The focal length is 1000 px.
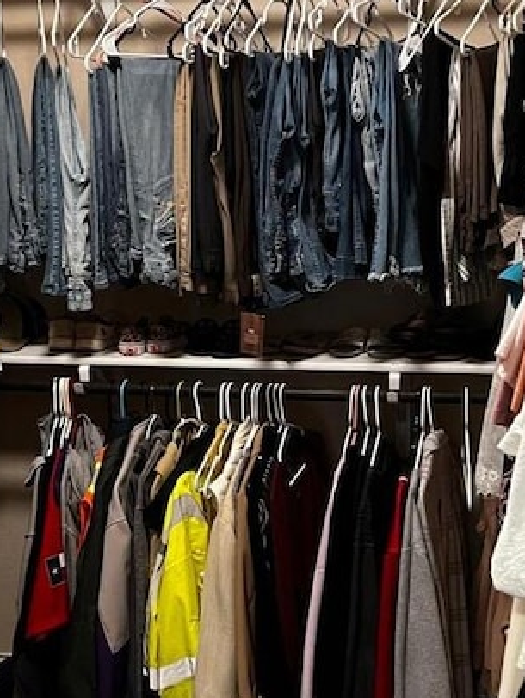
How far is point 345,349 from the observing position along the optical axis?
2.57 m

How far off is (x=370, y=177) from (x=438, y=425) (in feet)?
2.63

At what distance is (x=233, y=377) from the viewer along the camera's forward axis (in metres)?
2.82

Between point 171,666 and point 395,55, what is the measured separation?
60.0 inches

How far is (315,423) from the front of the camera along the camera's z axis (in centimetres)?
286

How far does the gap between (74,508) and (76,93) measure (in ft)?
3.87

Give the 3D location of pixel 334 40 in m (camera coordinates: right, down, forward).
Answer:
(0.18, -0.75, 2.41)

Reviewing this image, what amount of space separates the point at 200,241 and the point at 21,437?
1041mm

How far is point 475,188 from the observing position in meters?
2.25

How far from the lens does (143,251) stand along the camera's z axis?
2423mm

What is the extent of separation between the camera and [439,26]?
2595mm

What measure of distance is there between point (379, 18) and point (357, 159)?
565mm

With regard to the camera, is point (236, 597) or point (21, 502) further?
point (21, 502)

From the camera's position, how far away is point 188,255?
2356mm

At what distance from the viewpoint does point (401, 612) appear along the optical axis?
2341 millimetres

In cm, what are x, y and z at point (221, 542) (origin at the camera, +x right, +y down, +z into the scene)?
(-10, 45, 233)

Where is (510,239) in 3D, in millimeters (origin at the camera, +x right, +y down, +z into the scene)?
(542, -241, 2206)

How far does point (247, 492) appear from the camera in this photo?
239 cm

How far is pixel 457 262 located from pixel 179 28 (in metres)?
1.01

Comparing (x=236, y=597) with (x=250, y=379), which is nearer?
(x=236, y=597)
